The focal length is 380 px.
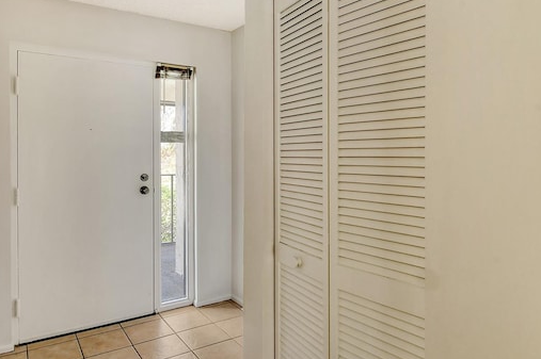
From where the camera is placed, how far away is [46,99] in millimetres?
2519

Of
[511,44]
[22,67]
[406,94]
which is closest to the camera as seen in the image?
[511,44]

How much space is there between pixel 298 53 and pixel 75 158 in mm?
1843

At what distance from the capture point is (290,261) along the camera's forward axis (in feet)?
5.29

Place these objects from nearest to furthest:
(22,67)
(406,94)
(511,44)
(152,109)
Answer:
1. (511,44)
2. (406,94)
3. (22,67)
4. (152,109)

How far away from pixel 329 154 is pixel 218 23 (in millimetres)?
2079

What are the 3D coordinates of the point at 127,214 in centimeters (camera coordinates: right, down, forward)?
(-105, 26, 283)

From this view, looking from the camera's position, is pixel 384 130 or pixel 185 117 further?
pixel 185 117

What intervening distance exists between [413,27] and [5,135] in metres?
2.43

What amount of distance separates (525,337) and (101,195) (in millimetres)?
2586

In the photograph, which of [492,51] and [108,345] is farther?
[108,345]

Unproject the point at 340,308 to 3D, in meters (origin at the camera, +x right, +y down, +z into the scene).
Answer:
(0.25, 0.45, 1.35)

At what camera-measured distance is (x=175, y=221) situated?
3.17 meters

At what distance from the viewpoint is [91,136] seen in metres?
2.67

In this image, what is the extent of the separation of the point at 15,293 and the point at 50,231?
42 centimetres

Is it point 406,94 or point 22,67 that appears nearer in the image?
point 406,94

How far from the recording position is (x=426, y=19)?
3.30ft

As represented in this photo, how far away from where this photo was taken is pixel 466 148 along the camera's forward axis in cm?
91

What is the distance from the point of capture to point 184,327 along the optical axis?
279cm

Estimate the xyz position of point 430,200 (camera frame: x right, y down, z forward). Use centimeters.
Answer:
(42, 6, 101)

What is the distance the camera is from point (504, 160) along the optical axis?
33.0 inches

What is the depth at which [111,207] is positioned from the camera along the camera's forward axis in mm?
2767

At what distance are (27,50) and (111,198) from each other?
110 cm
